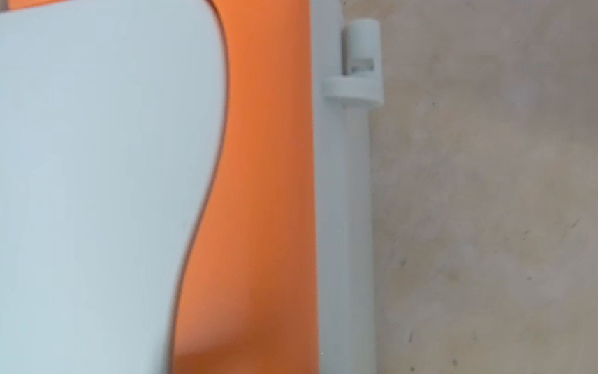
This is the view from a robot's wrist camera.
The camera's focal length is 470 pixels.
More than 30 cm between the camera and the point at (24, 135)? Yes or no? Answer: No
The point at (207, 206): more than 5 cm from the lens or not? Yes or no? Answer: Yes
Tell me how far into the scene the point at (325, 235) sits, measured from the camera. I need it in centimeters. No need to be exact. Digits only. Answer: 10
Check which of the point at (0, 103) and the point at (481, 146) is farther from the camera. Answer: point at (481, 146)
What's the range from the camera to the point at (3, 254) (centimeters)? No need to be exact. Digits only. Answer: 11
